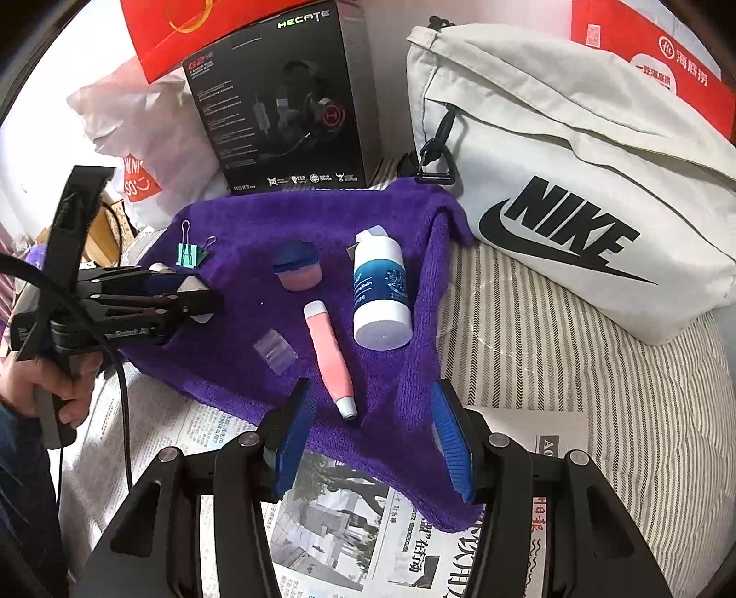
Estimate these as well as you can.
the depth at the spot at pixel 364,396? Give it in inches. Approximately 6.6 inches.
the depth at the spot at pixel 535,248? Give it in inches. Approximately 7.2 inches.
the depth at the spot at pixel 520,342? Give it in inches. Approximately 7.1 inches.
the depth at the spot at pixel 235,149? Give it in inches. Approximately 11.4 inches.
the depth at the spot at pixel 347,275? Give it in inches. Approximately 8.9 inches.
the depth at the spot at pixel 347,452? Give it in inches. Approximately 4.8 inches.
